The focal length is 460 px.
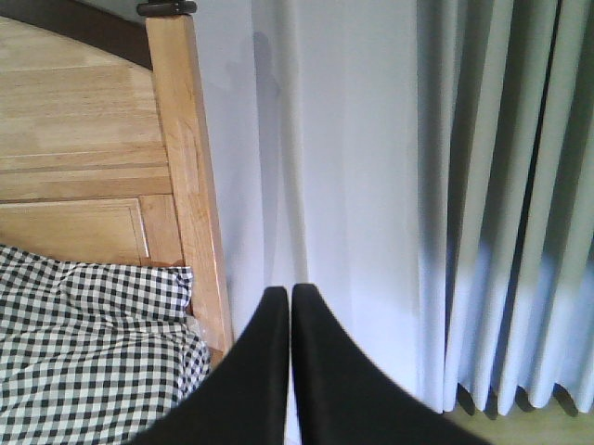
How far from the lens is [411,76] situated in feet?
2.685

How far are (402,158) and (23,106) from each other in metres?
0.659

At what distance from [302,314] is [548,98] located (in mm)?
963

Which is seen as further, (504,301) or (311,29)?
(504,301)

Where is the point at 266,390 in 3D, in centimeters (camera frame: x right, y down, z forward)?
(-0.3, 2.9, 7.3)

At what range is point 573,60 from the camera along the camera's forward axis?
87.7 cm

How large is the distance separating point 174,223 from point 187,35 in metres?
0.316

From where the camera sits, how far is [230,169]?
900 millimetres

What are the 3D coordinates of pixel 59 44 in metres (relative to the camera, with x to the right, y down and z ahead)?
(-0.348, -0.244, 0.714)

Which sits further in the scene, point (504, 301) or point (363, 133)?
point (504, 301)

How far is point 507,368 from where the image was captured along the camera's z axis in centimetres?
115.4

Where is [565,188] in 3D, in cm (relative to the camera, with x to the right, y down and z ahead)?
(60.1, -3.1, 100.4)

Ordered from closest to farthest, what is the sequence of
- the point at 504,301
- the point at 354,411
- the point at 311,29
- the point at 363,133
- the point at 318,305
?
the point at 354,411, the point at 318,305, the point at 311,29, the point at 363,133, the point at 504,301

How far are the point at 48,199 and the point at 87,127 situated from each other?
155mm

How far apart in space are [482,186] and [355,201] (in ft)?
0.880

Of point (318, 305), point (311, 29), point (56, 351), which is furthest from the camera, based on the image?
point (311, 29)

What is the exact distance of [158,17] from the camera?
2.211 feet

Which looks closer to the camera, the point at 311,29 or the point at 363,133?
the point at 311,29

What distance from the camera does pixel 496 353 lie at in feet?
3.792

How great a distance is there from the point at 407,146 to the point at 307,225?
0.823 ft

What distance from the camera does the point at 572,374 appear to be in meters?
1.206

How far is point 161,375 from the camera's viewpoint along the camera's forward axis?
67.7 cm

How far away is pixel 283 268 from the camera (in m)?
1.025
